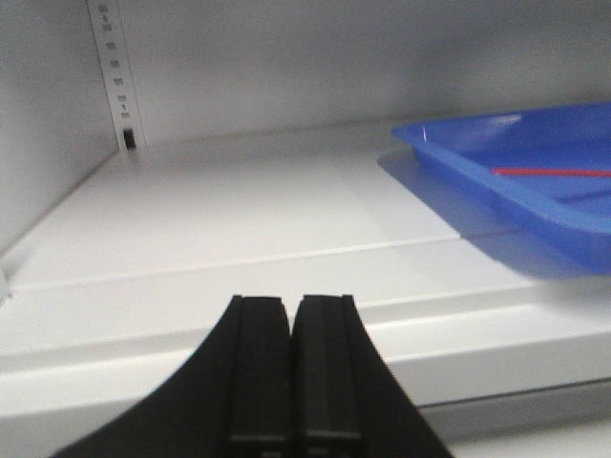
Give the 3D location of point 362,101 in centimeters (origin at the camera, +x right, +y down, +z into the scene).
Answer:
(8.4, -13.2, 58.3)

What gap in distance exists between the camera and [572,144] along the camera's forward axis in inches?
15.98

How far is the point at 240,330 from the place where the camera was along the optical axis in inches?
3.82

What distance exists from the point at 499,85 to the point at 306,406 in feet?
2.005

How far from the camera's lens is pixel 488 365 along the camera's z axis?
17.2 cm

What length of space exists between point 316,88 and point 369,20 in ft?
0.321

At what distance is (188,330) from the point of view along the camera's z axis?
7.50 inches

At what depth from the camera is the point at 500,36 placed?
578 millimetres

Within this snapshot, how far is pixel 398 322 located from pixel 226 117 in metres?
0.429

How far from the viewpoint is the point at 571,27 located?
0.584 m

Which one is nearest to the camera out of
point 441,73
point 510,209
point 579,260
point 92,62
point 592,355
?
point 592,355

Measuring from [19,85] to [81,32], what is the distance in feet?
0.540

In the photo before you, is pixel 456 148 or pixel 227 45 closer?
pixel 456 148

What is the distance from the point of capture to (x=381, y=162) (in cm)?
40.4

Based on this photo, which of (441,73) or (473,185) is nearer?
(473,185)

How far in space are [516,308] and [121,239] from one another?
0.220 m

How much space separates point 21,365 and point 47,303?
48 millimetres

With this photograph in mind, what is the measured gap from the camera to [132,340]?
7.28 inches

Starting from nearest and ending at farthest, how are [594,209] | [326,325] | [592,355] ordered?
[326,325] < [592,355] < [594,209]

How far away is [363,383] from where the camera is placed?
0.082 meters

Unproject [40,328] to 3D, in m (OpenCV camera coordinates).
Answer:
(-0.107, 0.051, 0.200)

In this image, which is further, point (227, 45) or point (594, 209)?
point (227, 45)

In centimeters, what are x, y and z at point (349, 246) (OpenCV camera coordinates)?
(3.0, 2.1, 25.3)
